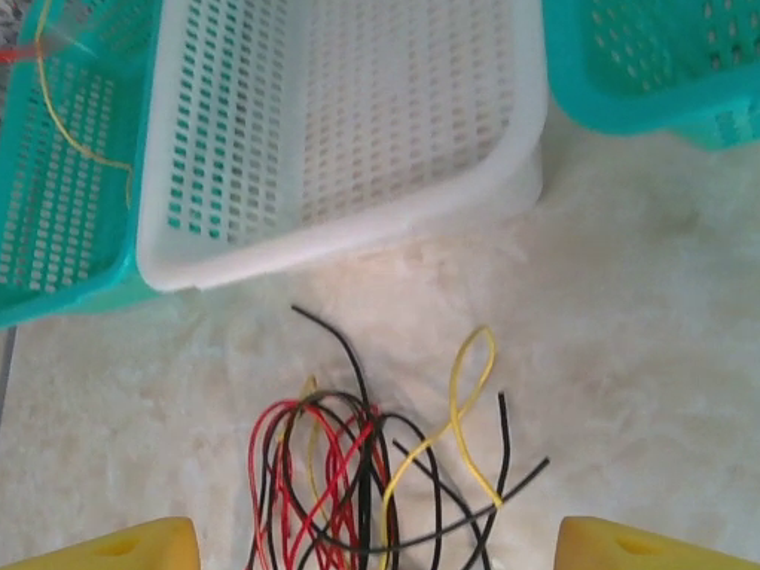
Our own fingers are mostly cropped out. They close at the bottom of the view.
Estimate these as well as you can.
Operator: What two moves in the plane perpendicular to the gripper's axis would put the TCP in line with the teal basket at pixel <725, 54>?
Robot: 171 mm to the right / 68 mm up
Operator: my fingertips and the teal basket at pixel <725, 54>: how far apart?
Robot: 303 mm
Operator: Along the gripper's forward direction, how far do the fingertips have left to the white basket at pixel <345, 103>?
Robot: 386 mm
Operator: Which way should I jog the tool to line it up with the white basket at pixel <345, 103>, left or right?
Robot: left
